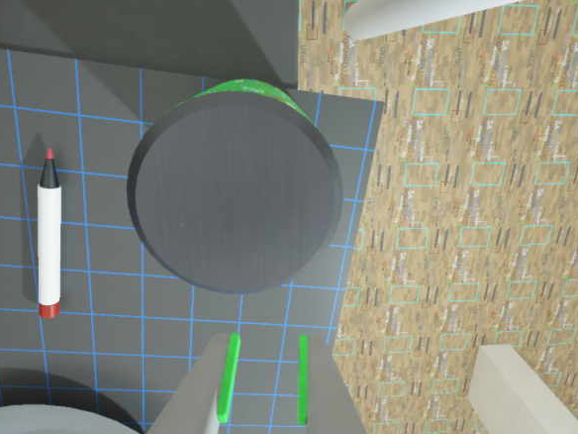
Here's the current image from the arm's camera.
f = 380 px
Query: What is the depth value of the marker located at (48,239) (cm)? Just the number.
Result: 23.3
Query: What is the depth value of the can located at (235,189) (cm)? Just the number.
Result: 12.6
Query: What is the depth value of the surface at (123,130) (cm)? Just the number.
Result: 22.3
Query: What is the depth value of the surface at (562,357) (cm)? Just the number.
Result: 149.1
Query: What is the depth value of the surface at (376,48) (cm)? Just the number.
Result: 102.3
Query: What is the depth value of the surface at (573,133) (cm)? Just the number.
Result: 115.0
